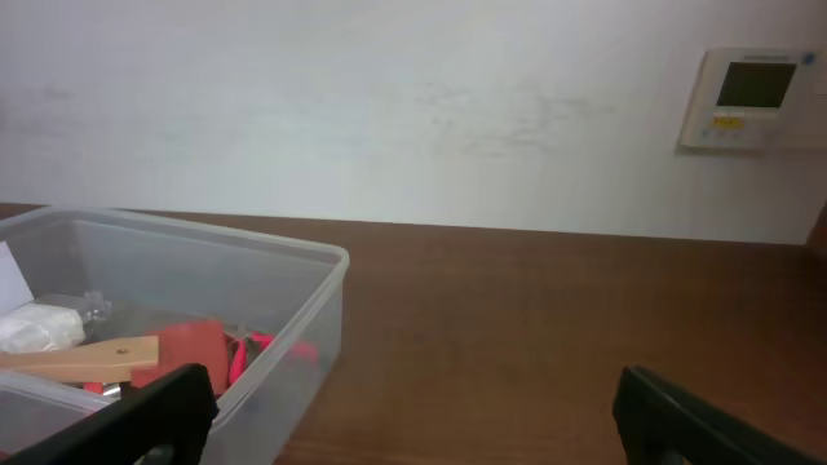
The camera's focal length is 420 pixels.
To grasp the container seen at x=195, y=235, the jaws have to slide left.
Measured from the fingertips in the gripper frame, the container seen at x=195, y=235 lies 19.4 cm to the left, 8.9 cm down and 26.6 cm forward.
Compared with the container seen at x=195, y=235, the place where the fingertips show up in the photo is lower.
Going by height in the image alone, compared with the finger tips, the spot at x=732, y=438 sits lower.
